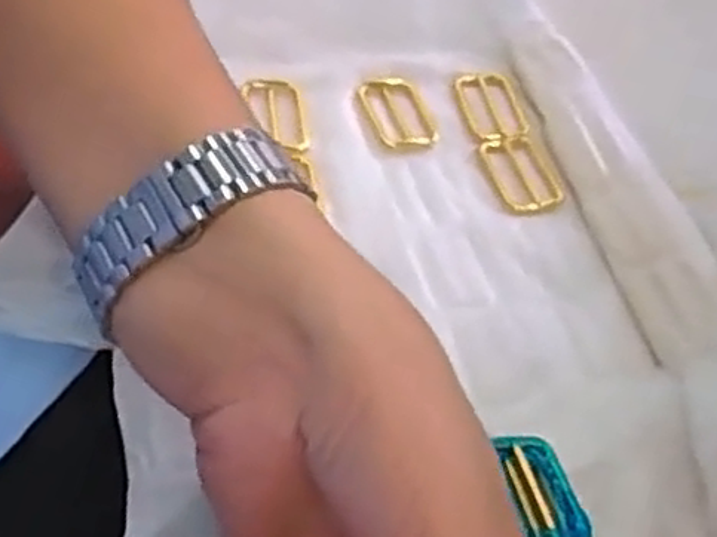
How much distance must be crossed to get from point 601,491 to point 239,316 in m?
0.175

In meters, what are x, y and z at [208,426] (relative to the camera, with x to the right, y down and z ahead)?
(-0.038, 0.041, 0.251)

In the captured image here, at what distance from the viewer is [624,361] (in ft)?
1.327

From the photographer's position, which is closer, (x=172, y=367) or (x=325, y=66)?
(x=172, y=367)

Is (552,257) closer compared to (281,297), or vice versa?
(281,297)

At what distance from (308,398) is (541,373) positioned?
173 mm

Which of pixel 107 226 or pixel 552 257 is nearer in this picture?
pixel 107 226

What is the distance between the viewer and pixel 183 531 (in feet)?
1.077

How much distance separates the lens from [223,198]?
0.821 feet

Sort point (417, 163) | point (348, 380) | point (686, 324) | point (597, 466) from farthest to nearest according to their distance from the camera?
1. point (417, 163)
2. point (686, 324)
3. point (597, 466)
4. point (348, 380)

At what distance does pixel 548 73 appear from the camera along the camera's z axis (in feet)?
1.596

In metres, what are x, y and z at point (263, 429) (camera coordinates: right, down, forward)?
(-0.024, 0.040, 0.245)

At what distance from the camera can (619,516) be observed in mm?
349

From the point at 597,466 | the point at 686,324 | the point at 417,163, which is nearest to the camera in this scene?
the point at 597,466

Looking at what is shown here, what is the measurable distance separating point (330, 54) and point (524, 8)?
10.6 centimetres

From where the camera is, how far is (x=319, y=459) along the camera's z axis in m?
0.238

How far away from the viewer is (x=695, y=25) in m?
0.573

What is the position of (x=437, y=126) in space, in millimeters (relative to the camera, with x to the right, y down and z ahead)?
(38, -69, 474)

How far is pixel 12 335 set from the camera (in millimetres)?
424

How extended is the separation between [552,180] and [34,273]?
0.245 meters

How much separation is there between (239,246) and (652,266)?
0.229 metres

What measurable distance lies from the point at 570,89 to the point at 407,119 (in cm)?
8.2

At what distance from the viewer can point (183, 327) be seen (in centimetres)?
24.7
